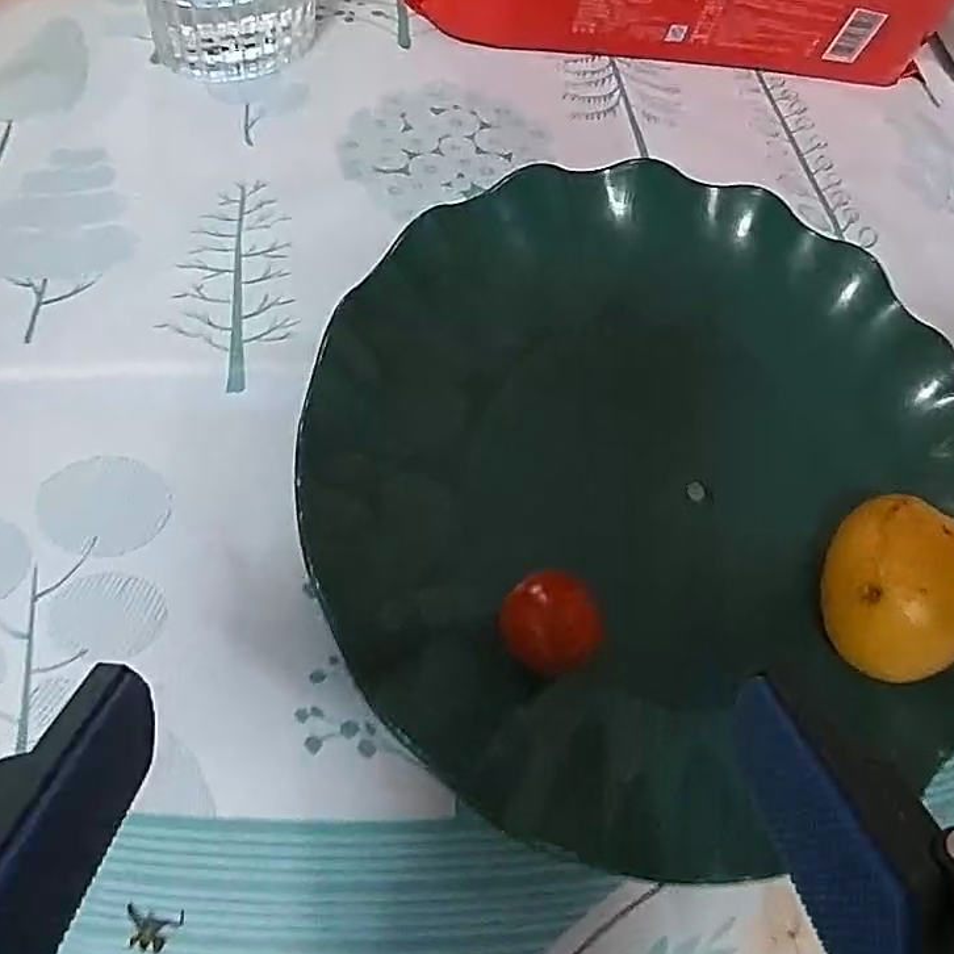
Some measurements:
The dark green scalloped plate located at x=637, y=359 doesn't move. Which direction in the frame, up or down, does the small red tomato located at x=548, y=618 have to travel to reach it?
up

Does the small red tomato located at x=548, y=618 have a width smaller than 62 mm?
yes

Tell me: right or left, which way does the dark green scalloped plate located at x=637, y=359 have to move to be centred across the width of the photo?
left

